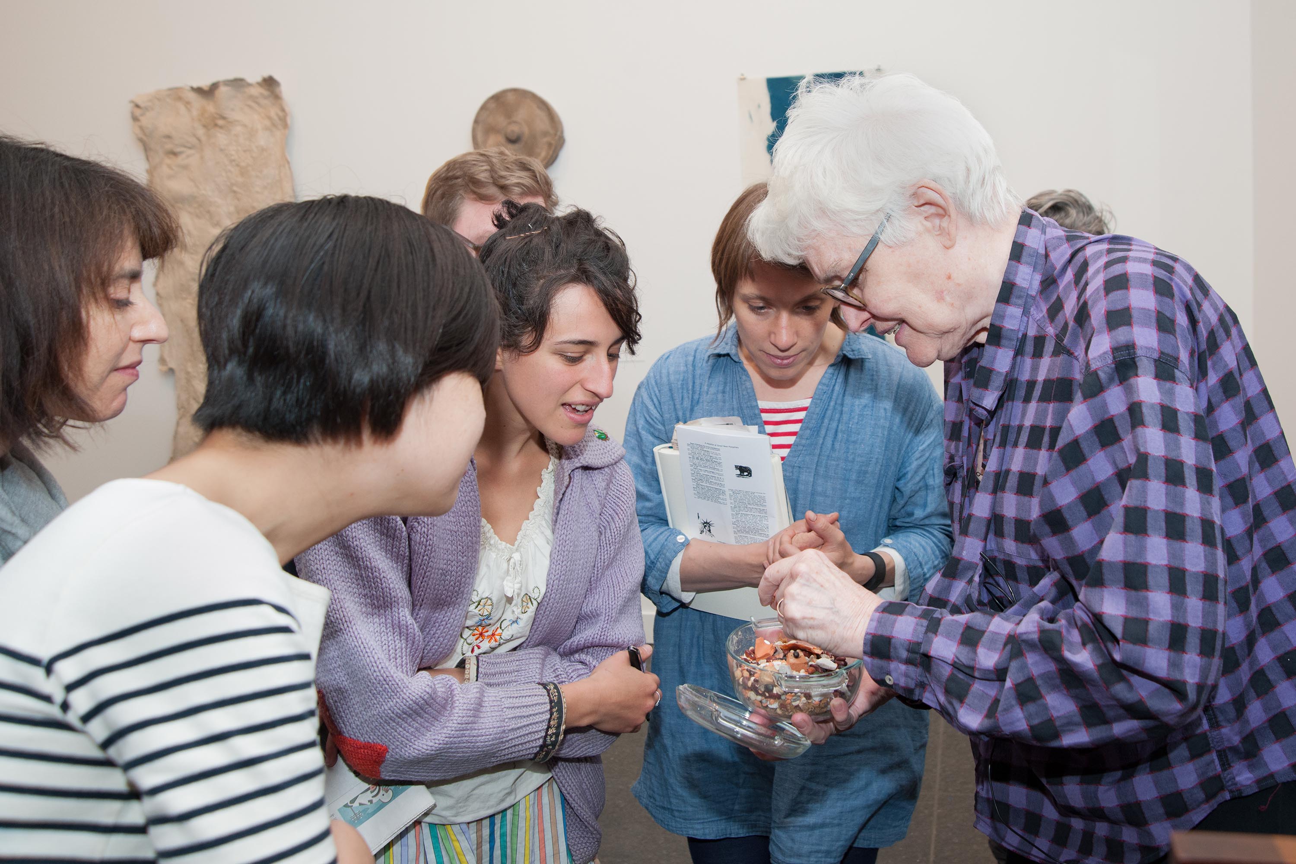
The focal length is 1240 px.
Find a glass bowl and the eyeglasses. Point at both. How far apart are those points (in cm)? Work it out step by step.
Glass bowl: pixel (784, 683), depth ≈ 126.2 cm
Eyeglasses: pixel (854, 272), depth ≈ 123.1 cm
Gap across the image ≈ 41.8 cm
Depth gap = 126.2 - 123.1 = 3.1 cm
Distance = √(gap across the image² + depth gap²) = √(41.8² + 3.1²) = 41.9 cm
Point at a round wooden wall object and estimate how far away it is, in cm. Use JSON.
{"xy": [519, 125], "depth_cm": 290.5}
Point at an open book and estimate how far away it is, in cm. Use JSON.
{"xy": [723, 495], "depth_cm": 148.6}
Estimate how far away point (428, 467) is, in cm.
91.9
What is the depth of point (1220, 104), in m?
2.628
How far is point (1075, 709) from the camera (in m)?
1.018
